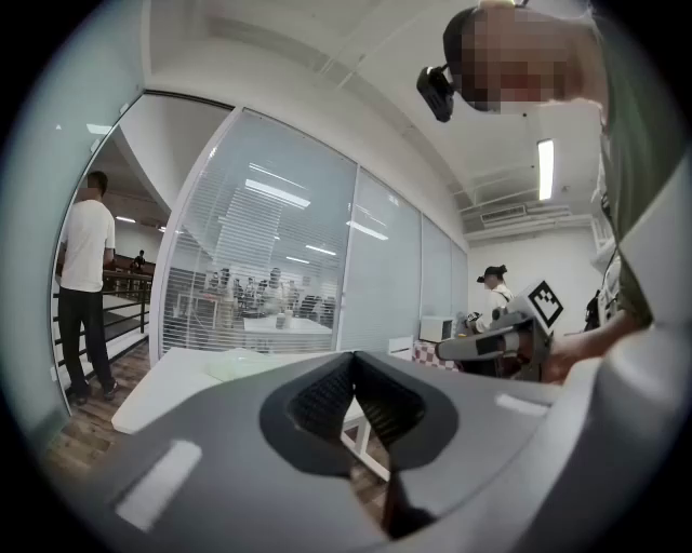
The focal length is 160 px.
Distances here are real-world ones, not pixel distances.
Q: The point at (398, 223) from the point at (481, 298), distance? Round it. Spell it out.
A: Two hundred eighty centimetres
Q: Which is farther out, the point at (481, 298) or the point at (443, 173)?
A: The point at (481, 298)
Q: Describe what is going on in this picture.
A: A gripper with dark, textured fingers is in the foreground of an indoor room with glass partition walls and blinds. A person wearing a head-mounted device leans in on the right, near another hand-held device with a black and white square marker. Other people can be seen in the background, including one standing by the doorway on the left.
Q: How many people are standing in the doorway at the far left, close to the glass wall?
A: There is one person standing there.
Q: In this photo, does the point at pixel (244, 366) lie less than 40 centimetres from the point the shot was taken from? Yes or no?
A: No
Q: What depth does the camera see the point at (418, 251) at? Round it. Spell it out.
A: One hundred eighty-one centimetres
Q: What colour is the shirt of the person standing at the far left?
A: The shirt is white.
